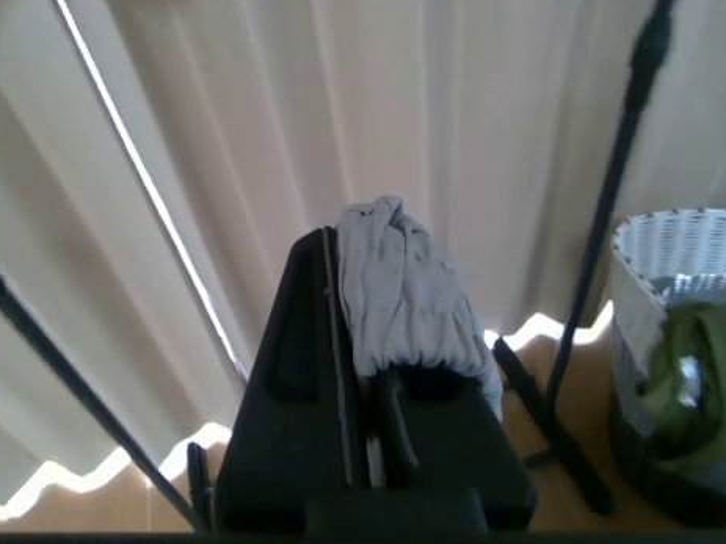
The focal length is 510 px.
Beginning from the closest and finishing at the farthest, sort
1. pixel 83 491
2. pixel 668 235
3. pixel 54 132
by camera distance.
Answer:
pixel 54 132
pixel 668 235
pixel 83 491

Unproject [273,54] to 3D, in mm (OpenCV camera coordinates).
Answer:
(-107, -258, 592)

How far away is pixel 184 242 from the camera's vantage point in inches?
28.16

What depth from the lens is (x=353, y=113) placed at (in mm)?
719

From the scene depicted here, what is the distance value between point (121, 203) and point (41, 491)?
867 millimetres

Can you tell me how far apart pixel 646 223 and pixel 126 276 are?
0.858 m

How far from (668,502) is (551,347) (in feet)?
1.253

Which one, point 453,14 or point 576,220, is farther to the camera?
point 576,220

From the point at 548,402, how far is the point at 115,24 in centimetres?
99.7

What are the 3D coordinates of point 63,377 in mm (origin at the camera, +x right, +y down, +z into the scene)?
(-367, 129, 588)

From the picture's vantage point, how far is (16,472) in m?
1.071

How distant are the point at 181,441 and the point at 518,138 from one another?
91.8 centimetres

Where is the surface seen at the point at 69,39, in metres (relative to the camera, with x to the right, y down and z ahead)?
(-0.300, -0.239, 0.488)

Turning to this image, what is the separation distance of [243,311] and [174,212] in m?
0.259

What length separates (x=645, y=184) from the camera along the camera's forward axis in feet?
3.284

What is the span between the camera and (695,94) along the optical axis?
879 mm

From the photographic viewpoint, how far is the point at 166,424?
104.1 cm

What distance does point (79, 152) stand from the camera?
0.603 metres

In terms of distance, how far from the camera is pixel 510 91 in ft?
2.602

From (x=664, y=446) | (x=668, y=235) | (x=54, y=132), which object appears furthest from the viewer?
(x=668, y=235)

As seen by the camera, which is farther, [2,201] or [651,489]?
[651,489]

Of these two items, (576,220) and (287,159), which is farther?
(576,220)

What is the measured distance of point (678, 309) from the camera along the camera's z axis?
0.715 m
